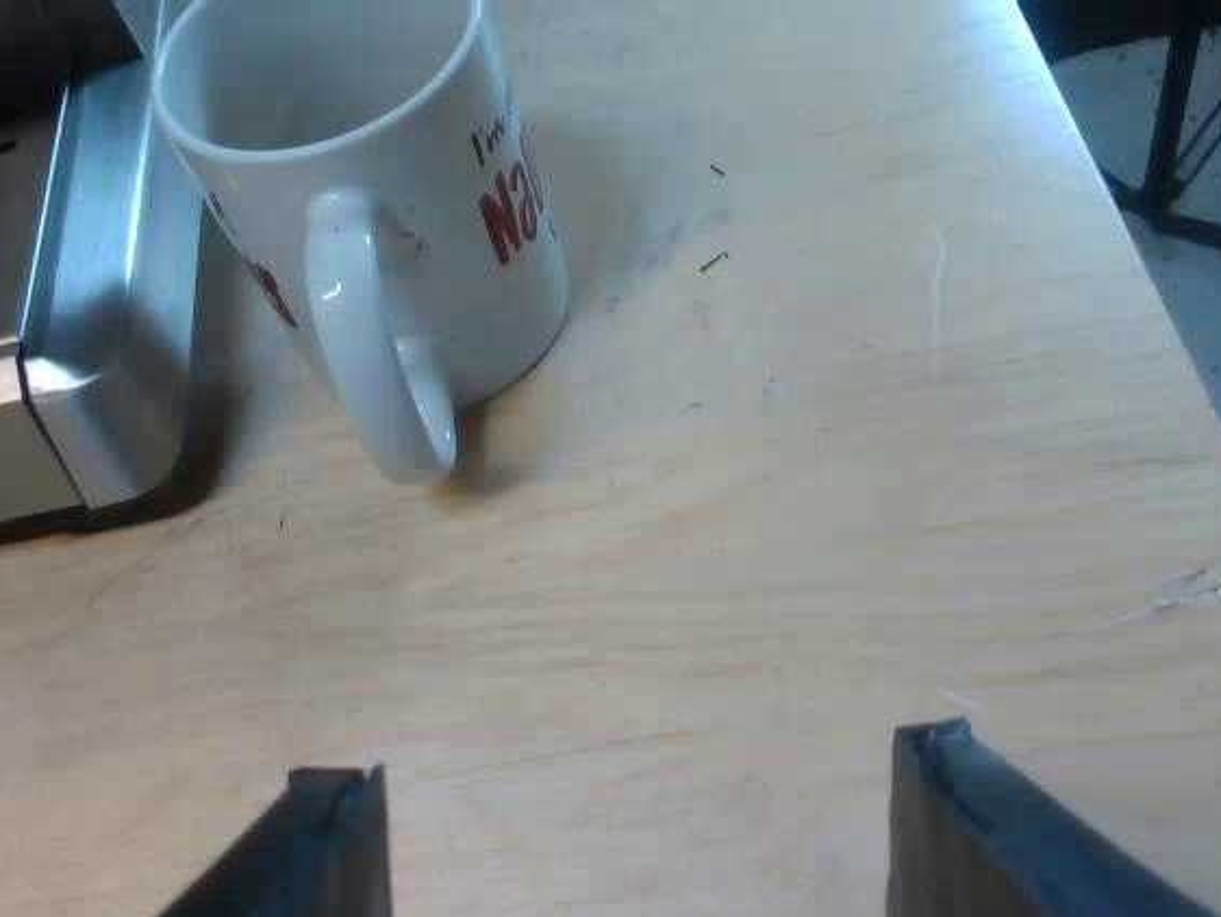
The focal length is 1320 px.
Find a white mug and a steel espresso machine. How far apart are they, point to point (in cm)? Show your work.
White mug: pixel (350, 135), depth ≈ 29.2 cm
Steel espresso machine: pixel (46, 205), depth ≈ 36.2 cm
Difference across the image ≈ 9.6 cm
Depth difference = 36.2 - 29.2 = 7.0 cm
Total distance = sqrt(difference across the image^2 + depth difference^2) = sqrt(9.6^2 + 7.0^2) = 11.9 cm
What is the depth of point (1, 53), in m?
0.393
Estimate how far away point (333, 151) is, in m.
0.293
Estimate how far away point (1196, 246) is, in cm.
130.1
